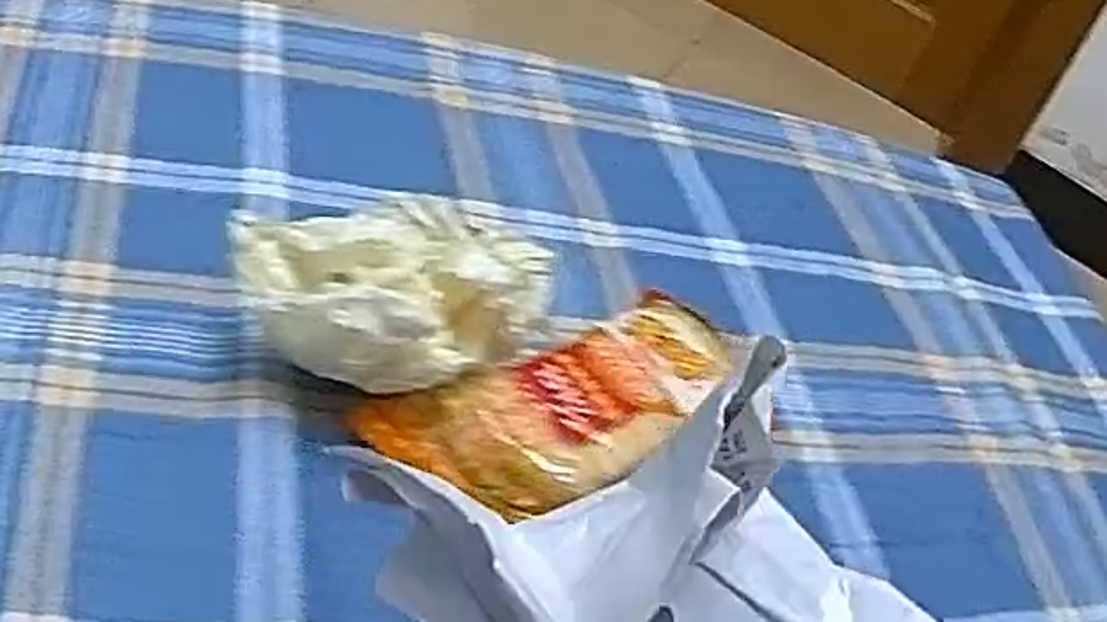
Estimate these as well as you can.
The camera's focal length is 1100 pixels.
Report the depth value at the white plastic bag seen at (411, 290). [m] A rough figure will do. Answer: 0.23 m
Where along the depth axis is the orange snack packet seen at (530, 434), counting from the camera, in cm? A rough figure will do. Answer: 25 cm
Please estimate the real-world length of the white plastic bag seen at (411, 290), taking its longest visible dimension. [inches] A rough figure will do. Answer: 3 in
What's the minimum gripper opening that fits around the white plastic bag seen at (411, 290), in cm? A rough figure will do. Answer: 4 cm
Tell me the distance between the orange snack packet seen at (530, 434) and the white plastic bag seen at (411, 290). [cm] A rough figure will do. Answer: 4 cm
